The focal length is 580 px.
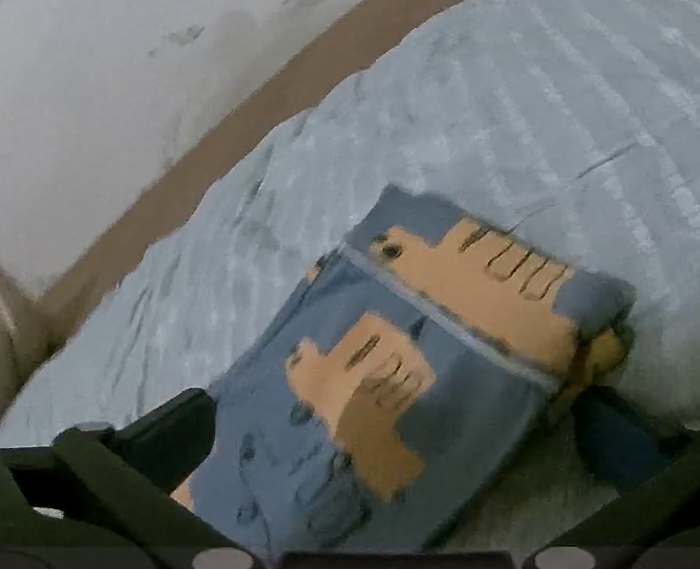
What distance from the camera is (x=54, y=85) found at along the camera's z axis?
54.48 inches

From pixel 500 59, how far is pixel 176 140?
4.494 ft

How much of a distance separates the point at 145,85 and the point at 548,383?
1470 mm

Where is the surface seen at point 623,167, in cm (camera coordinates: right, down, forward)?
(7.6, -3.2, 14.8)

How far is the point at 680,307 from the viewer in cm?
11.2

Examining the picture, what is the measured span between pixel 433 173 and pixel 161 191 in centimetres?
110.1

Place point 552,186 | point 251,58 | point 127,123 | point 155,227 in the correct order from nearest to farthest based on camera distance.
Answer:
point 552,186 → point 155,227 → point 251,58 → point 127,123

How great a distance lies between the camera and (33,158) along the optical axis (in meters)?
1.549

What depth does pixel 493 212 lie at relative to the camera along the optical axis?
0.177 meters

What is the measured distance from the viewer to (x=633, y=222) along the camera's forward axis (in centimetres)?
13.5

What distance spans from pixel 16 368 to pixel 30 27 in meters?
0.901

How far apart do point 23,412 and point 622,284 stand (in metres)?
0.680

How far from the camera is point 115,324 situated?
1.593 ft

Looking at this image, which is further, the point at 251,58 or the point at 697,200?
the point at 251,58

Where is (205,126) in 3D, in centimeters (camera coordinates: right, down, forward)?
(-37.6, -40.0, 143.3)

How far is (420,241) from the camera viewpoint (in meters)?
0.178

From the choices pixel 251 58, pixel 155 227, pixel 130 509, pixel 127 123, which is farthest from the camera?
pixel 127 123

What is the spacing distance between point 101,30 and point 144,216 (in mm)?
528

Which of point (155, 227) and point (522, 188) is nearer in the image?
point (522, 188)

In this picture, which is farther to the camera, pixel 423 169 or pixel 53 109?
pixel 53 109

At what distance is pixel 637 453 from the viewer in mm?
97

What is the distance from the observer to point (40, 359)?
1.056m

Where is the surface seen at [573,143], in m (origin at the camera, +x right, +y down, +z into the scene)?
(0.070, -0.044, 0.170)
